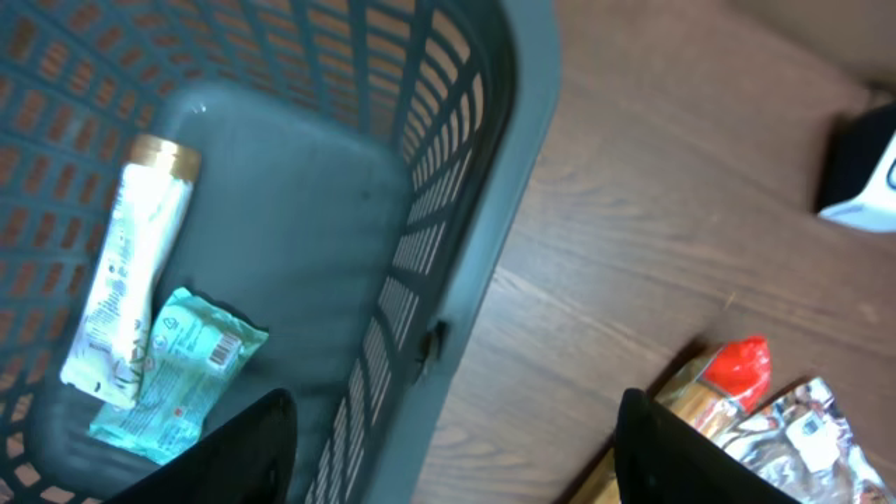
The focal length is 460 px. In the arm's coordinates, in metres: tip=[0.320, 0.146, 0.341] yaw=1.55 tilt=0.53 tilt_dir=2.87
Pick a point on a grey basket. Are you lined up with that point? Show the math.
Grey basket: pixel (359, 107)
Spot straight below the gripper: (418, 354)
Offset right in the image ≈ -0.034 m
Offset up in the image ≈ 0.158 m
Image right, in the arm's axes = (cos(yaw), sin(yaw)) = (cos(1.55), sin(1.55)) = (0.021, 1.000)
Image up, in the arm's axes = (-sin(yaw), cos(yaw)) = (-1.000, 0.021)
Move = offset right × image right + offset up × image up = -0.034 × (0.021, 1.000) + 0.158 × (-1.000, 0.021) = (-0.159, -0.031) m
Target = tip + move = (0.320, 0.146) + (-0.159, -0.031) = (0.161, 0.115) m
Length of the move = √((-0.159)² + (-0.031)²) = 0.162 m
Lined up (within 0.02 m)? 0.162 ≥ 0.02, so no
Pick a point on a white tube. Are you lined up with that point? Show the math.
White tube: pixel (107, 352)
Spot straight below the gripper: (418, 354)
Offset right in the image ≈ -0.225 m
Offset up in the image ≈ -0.034 m
Image right, in the arm's axes = (cos(yaw), sin(yaw)) = (cos(1.55), sin(1.55)) = (0.021, 1.000)
Image up, in the arm's axes = (-sin(yaw), cos(yaw)) = (-1.000, 0.021)
Move = offset right × image right + offset up × image up = -0.225 × (0.021, 1.000) + (-0.034) × (-1.000, 0.021) = (0.029, -0.226) m
Target = tip + move = (0.320, 0.146) + (0.029, -0.226) = (0.349, -0.080) m
Length of the move = √(0.029² + (-0.226)²) = 0.228 m
Lined up (within 0.02 m)? 0.228 ≥ 0.02, so no
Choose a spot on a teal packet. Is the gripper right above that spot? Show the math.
Teal packet: pixel (203, 342)
Spot straight below the gripper: (418, 354)
Offset right in the image ≈ -0.157 m
Offset up in the image ≈ -0.027 m (measured parallel to the ground, though from here the point appears above the landing spot)
Image right, in the arm's axes = (cos(yaw), sin(yaw)) = (cos(1.55), sin(1.55)) = (0.021, 1.000)
Image up, in the arm's axes = (-sin(yaw), cos(yaw)) = (-1.000, 0.021)
Move = offset right × image right + offset up × image up = -0.157 × (0.021, 1.000) + (-0.027) × (-1.000, 0.021) = (0.024, -0.158) m
Target = tip + move = (0.320, 0.146) + (0.024, -0.158) = (0.344, -0.012) m
Length of the move = √(0.024² + (-0.158)²) = 0.160 m
Lined up (within 0.02 m)? 0.160 ≥ 0.02, so no
